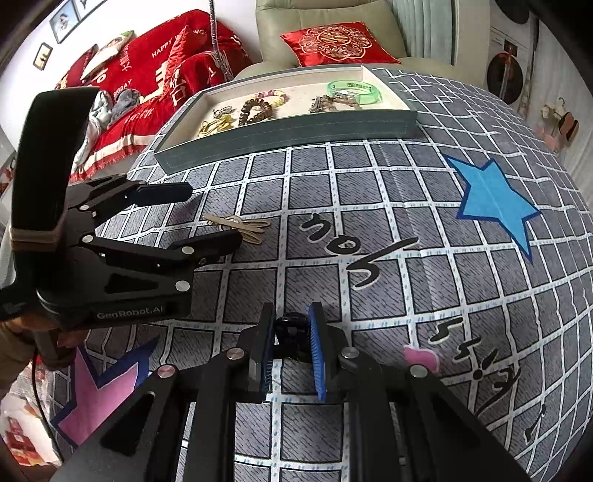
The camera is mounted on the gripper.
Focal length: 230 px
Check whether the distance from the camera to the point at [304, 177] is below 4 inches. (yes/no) no
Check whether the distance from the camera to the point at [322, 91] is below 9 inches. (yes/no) no
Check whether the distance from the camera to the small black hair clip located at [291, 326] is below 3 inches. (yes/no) no
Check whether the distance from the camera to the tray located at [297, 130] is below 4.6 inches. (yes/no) no
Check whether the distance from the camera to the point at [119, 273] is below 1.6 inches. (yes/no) no
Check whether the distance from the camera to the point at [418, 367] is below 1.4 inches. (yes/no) no
